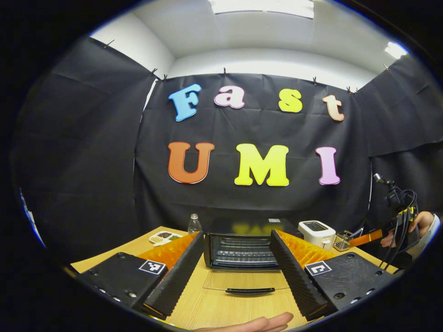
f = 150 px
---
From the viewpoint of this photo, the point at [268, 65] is 103.5 centimetres away.
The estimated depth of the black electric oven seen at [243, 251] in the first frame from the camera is 50.3 centimetres.
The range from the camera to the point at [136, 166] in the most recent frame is 93.5 centimetres.
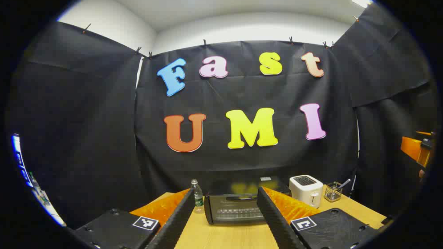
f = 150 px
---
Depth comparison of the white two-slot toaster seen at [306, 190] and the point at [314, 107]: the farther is the point at [314, 107].
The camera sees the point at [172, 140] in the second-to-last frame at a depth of 96.0 centimetres.
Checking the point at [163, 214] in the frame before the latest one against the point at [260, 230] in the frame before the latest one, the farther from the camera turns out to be the point at [163, 214] in the frame before the latest one.
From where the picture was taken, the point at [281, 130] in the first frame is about 90.4 centimetres away.
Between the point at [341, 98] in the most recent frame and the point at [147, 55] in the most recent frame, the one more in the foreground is the point at [341, 98] in the most recent frame.
